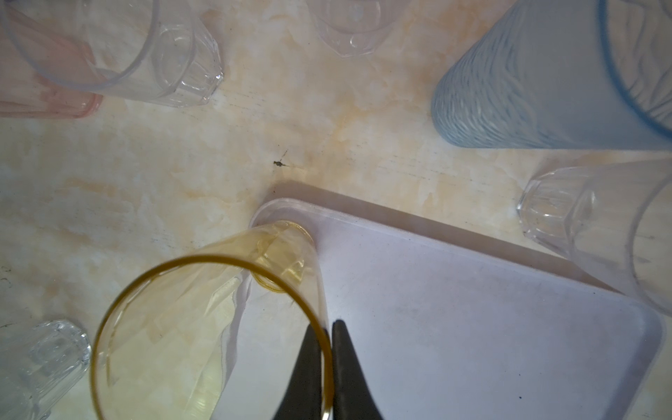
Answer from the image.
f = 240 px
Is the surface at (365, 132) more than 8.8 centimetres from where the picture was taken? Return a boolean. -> true
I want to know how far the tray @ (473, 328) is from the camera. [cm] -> 22.2 centimetres
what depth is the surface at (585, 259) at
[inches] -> 6.1 inches
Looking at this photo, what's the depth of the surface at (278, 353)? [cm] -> 22.9 centimetres
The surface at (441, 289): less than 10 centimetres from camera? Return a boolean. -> false
